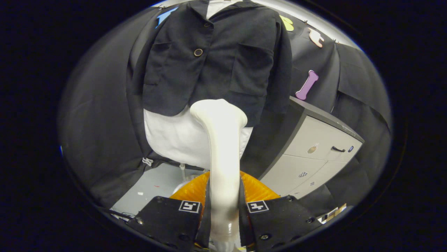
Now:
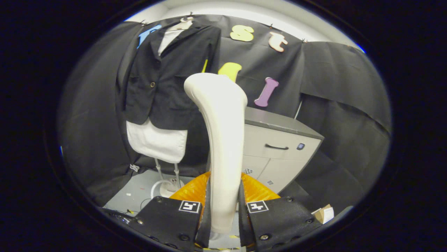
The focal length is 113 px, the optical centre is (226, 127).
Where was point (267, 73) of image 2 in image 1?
[310, 66]
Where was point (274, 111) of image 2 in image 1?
[313, 106]
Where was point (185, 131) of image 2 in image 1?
[250, 129]
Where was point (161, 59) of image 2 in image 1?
[212, 22]
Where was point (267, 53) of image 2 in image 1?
[309, 46]
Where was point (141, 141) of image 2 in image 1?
[171, 141]
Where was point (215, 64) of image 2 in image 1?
[285, 44]
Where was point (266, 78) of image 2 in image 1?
[310, 71]
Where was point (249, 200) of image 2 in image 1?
on the gripper
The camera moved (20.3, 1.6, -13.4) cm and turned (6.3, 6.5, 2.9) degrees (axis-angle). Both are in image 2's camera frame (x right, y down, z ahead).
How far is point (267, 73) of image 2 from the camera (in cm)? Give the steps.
In image 1: (310, 66)
Lens distortion: too large to triangulate
Depth ≈ 79.8 cm
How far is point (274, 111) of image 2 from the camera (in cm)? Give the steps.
In image 1: (313, 106)
Lens distortion: too large to triangulate
Depth ≈ 96.8 cm
